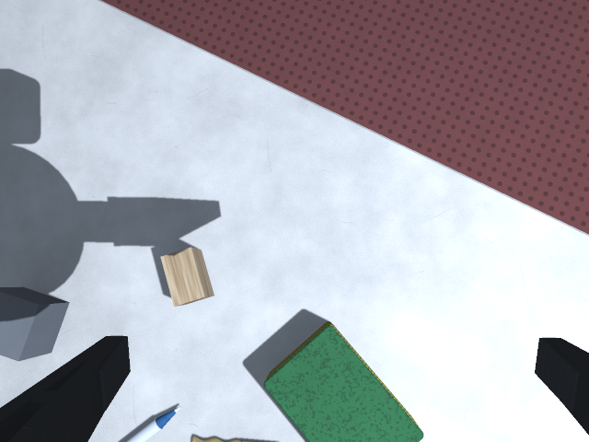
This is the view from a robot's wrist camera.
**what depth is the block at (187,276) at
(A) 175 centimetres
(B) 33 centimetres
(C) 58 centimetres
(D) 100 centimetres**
(B)

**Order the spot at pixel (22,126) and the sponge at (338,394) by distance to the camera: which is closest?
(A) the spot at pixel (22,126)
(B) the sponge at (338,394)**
(B)

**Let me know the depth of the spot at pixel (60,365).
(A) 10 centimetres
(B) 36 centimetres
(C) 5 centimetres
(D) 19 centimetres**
(B)

